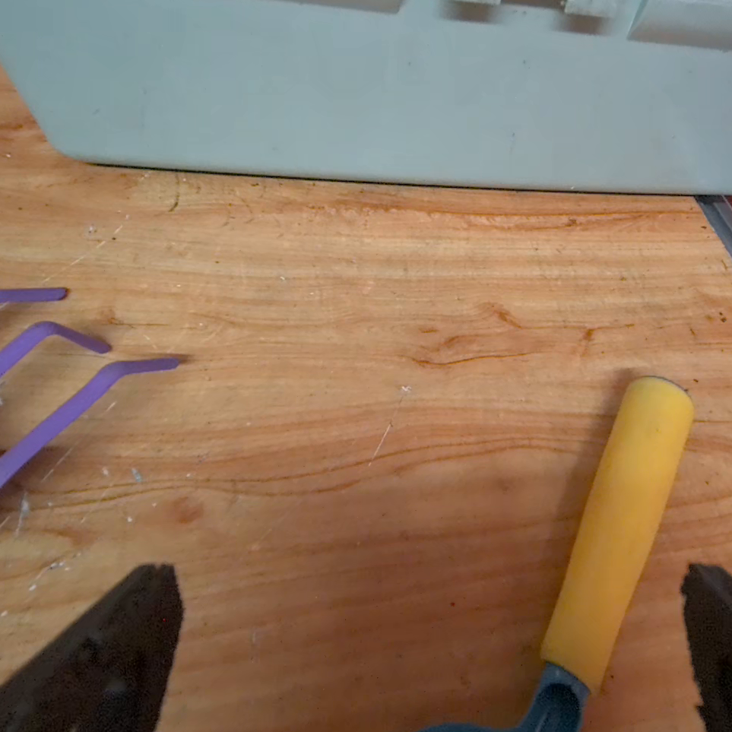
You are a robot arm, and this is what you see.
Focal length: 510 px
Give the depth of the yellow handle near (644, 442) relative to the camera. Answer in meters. About 0.181 m.
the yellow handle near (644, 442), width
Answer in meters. roughly 0.023 m
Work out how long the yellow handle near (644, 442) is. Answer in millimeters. Roughly 98 mm.
